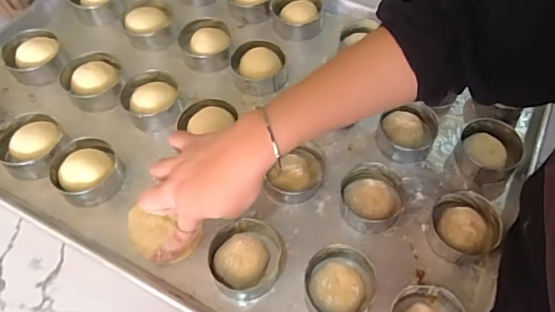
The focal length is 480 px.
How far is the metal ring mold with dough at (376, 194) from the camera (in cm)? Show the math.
Edge pixels: (372, 163), (372, 234)
Actual size ~ 6.8 cm
Size in the image = 234 - 163 = 71 px
Depth = focal length * actual size / size in the image = 480 * 6.8 / 71 = 46.0 cm
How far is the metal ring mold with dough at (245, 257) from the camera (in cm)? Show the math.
Edge pixels: (246, 218), (246, 303)
Actual size ~ 7.6 cm
Size in the image = 303 - 218 = 85 px
Depth = focal length * actual size / size in the image = 480 * 7.6 / 85 = 42.9 cm
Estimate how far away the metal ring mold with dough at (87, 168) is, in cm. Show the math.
Edge pixels: (61, 194), (113, 149)
Actual size ~ 6.8 cm
Size in the image = sqrt((113 - 61)**2 + (194 - 149)**2) = 69 px
Depth = focal length * actual size / size in the image = 480 * 6.8 / 69 = 47.3 cm
